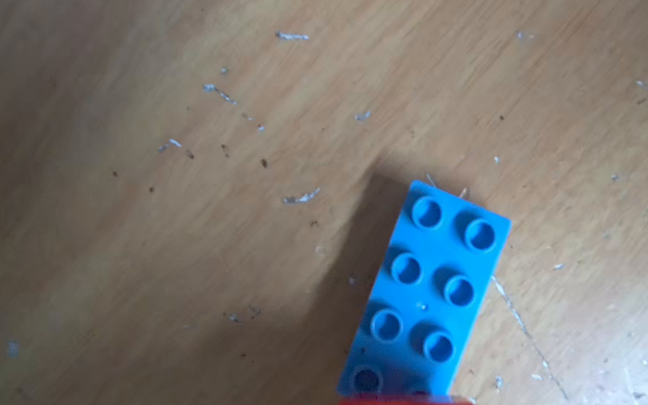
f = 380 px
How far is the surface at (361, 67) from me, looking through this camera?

Roughly 13.8 cm.

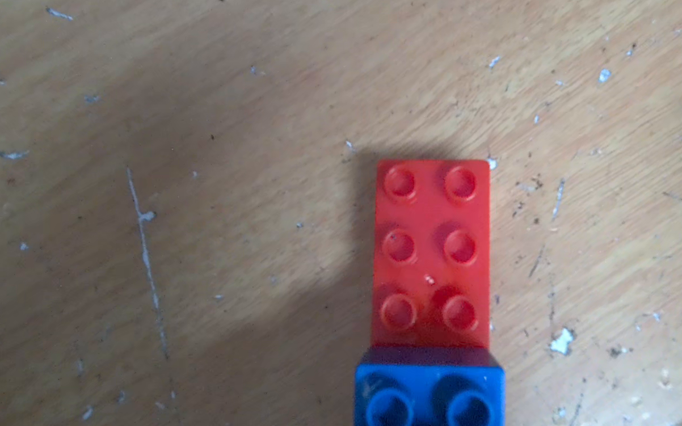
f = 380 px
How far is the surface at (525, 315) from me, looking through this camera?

Roughly 10.5 cm.

